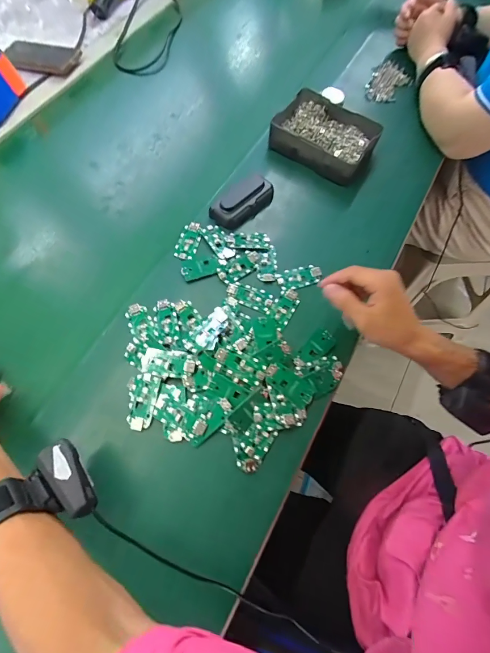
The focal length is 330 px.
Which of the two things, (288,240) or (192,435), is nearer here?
(192,435)

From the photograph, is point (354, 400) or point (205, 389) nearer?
point (205, 389)

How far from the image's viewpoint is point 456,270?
863mm

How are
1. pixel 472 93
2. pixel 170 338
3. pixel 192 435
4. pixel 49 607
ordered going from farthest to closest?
pixel 472 93 > pixel 170 338 > pixel 192 435 > pixel 49 607

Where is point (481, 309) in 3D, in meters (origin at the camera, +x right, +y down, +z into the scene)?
(0.753, -0.053, 1.054)

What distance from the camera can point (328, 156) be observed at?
1.748ft

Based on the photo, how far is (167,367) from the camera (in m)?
0.408

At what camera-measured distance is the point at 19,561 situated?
24.0cm

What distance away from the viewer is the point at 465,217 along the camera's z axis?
0.702 metres

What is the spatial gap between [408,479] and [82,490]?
0.442m

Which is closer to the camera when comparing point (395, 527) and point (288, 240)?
point (395, 527)

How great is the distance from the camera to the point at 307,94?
1.926 feet

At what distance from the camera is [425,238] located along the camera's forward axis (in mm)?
780

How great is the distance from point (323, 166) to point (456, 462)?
505 millimetres

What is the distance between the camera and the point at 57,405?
407 mm

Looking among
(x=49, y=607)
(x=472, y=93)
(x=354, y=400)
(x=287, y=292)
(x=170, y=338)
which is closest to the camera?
(x=49, y=607)

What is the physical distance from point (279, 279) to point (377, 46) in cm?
59.6

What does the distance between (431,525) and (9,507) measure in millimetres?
466

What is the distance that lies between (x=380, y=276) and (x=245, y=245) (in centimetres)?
20.4

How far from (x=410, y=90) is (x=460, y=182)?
0.691ft

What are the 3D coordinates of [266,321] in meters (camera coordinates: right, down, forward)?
(0.029, -0.006, 0.441)

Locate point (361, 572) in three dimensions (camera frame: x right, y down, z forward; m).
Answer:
(0.161, 0.341, 0.458)

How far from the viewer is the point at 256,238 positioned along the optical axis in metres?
0.496
